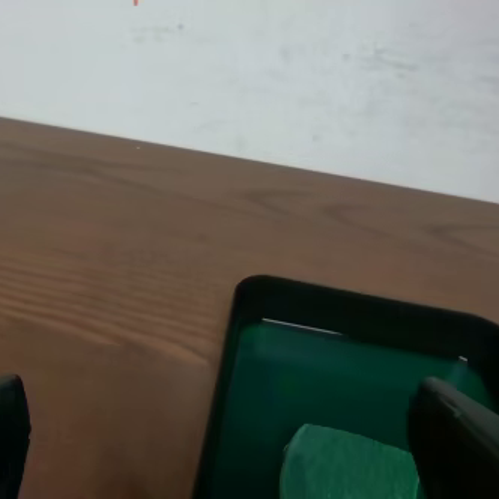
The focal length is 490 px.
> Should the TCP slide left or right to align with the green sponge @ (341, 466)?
right
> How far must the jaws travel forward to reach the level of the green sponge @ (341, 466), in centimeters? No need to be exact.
9 centimeters
